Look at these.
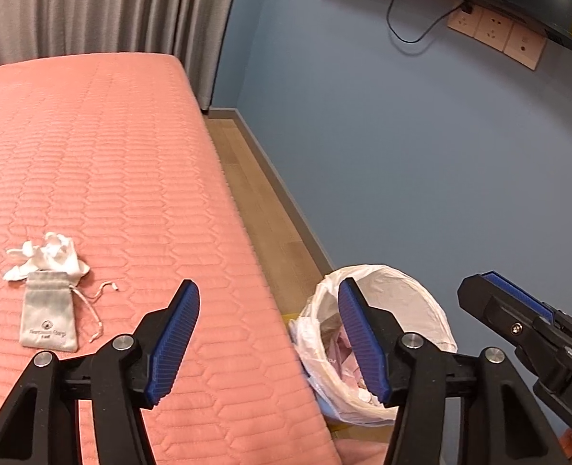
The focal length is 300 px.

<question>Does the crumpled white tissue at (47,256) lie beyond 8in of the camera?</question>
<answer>yes</answer>
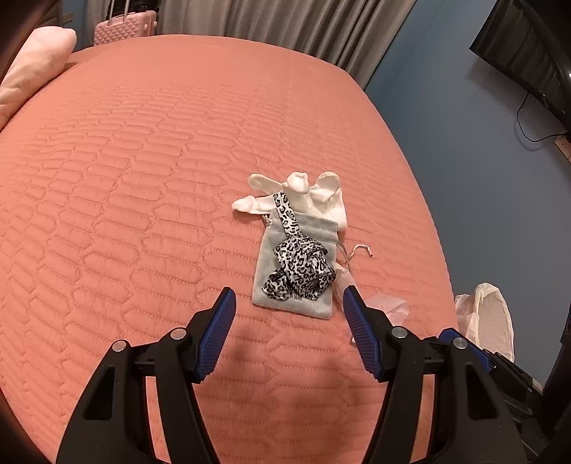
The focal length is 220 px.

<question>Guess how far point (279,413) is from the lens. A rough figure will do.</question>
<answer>5in</answer>
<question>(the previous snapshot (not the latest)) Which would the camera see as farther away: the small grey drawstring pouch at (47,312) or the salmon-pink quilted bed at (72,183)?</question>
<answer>the salmon-pink quilted bed</answer>
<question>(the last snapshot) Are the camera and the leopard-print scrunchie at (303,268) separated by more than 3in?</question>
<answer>yes</answer>
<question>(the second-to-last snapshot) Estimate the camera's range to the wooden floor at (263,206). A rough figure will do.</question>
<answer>50in</answer>
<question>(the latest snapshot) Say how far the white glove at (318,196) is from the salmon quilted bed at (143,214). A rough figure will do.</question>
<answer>7in</answer>
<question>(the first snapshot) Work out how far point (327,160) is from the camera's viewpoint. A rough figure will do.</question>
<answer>40in</answer>
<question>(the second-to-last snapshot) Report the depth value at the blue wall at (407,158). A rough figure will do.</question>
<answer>28in</answer>
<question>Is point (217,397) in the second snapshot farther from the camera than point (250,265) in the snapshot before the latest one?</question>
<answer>no</answer>
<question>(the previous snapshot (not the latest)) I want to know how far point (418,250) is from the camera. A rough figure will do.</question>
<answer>29in</answer>
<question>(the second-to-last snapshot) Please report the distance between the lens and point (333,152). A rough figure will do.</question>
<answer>39in</answer>
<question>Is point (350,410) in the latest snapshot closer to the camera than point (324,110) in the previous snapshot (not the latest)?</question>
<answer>yes</answer>
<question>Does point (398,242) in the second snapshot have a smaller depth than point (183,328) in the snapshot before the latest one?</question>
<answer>no</answer>
